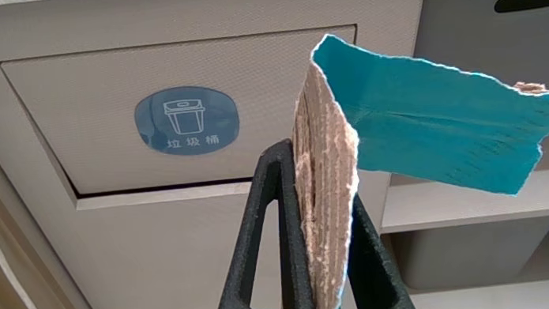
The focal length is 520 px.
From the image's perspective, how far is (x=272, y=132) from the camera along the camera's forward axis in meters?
0.543

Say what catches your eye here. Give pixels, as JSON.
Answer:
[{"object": "broad teal scrap", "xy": [442, 126]}]

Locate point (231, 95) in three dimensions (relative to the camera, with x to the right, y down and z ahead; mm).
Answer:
(-42, -55, 495)

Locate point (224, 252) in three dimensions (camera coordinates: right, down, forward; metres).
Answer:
(-0.065, 0.127, 0.673)

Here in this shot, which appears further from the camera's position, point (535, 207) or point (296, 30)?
point (535, 207)

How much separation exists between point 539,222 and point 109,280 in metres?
0.704

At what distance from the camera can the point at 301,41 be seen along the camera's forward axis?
1.490 feet

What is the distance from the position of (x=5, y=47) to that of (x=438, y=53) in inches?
17.42

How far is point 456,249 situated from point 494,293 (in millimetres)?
196

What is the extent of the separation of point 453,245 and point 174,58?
67.2 centimetres

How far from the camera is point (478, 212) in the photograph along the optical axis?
2.333 ft

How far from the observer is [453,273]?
3.332 feet

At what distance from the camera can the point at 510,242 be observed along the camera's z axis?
94.1 cm

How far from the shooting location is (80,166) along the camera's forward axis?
547 millimetres

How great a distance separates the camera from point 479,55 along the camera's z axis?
2.024ft

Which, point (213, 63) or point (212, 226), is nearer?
point (213, 63)

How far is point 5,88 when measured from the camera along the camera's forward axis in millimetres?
450

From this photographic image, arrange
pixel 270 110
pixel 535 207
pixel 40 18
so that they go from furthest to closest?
pixel 535 207 > pixel 270 110 > pixel 40 18
